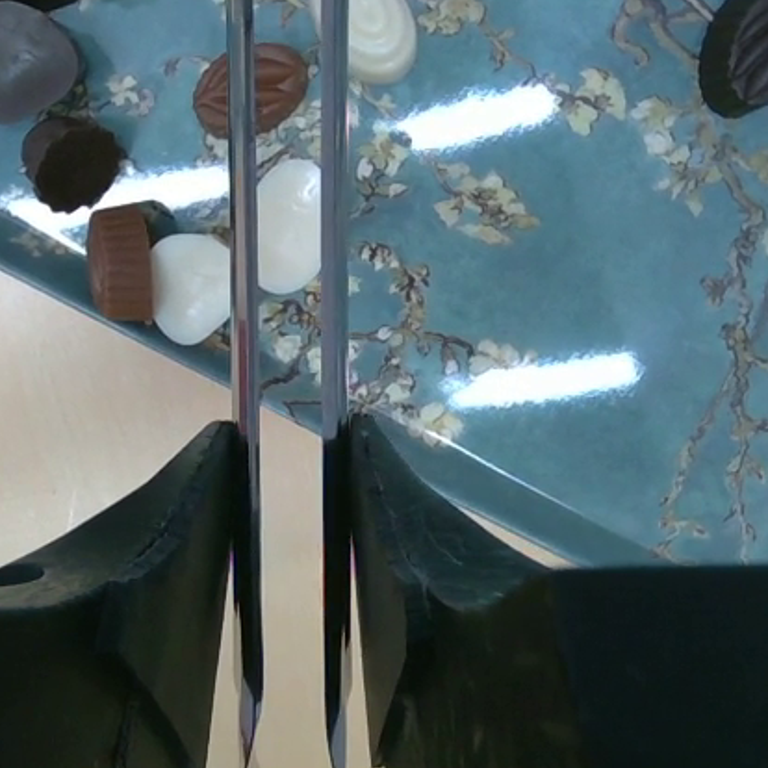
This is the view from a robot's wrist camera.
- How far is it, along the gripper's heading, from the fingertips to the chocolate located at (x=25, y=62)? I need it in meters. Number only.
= 0.111
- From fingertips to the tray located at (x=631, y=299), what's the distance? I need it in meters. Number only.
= 0.139
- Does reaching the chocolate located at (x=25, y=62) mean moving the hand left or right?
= left
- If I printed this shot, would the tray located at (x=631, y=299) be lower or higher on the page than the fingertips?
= higher
